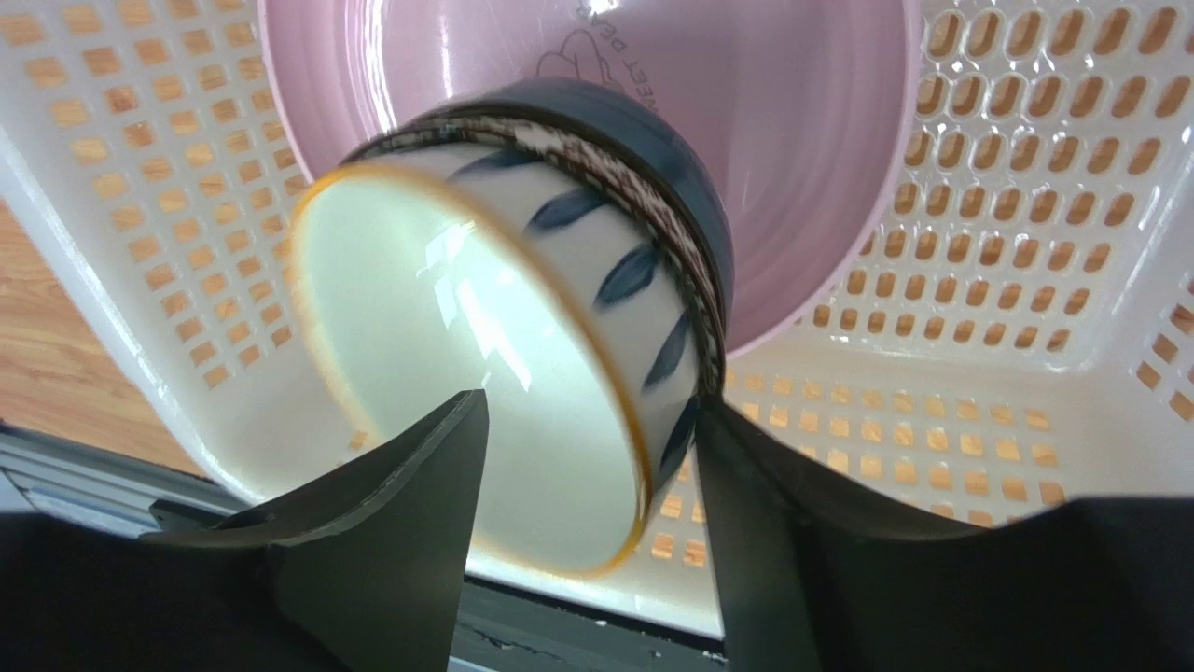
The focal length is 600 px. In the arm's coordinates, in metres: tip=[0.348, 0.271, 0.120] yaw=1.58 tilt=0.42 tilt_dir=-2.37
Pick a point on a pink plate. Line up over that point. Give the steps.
Pink plate: pixel (785, 154)
Where the gripper would land: (667, 242)
Gap right in the picture ≈ 0.038 m
Gap up in the picture ≈ 0.039 m
Picture right, in the arm's axes = (cos(yaw), sin(yaw)) = (cos(1.58), sin(1.58)) = (-0.009, 1.000)
Picture up, in the arm's axes = (-sin(yaw), cos(yaw)) = (-1.000, -0.009)
Move = gap right × picture right + gap up × picture up = 0.038 × (-0.009, 1.000) + 0.039 × (-1.000, -0.009) = (-0.039, 0.038) m
Goal = tip + move = (0.348, 0.271) + (-0.039, 0.038) = (0.309, 0.309) m
Distance to move = √((-0.039)² + 0.038²) = 0.054 m
Lined up to begin with (within 0.02 m)? 0.054 ≥ 0.02, so no
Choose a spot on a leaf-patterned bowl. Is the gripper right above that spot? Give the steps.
Leaf-patterned bowl: pixel (463, 323)
Where the gripper would land: (667, 242)
Gap right in the picture ≈ -0.026 m
Gap up in the picture ≈ 0.024 m (measured parallel to the ground, though from here the point appears below the landing spot)
Picture right, in the arm's axes = (cos(yaw), sin(yaw)) = (cos(1.58), sin(1.58)) = (-0.009, 1.000)
Picture up, in the arm's axes = (-sin(yaw), cos(yaw)) = (-1.000, -0.009)
Move = gap right × picture right + gap up × picture up = -0.026 × (-0.009, 1.000) + 0.024 × (-1.000, -0.009) = (-0.024, -0.026) m
Goal = tip + move = (0.348, 0.271) + (-0.024, -0.026) = (0.324, 0.245) m
Distance to move = √((-0.024)² + (-0.026)²) = 0.035 m
Lined up (within 0.02 m)? 0.035 ≥ 0.02, so no
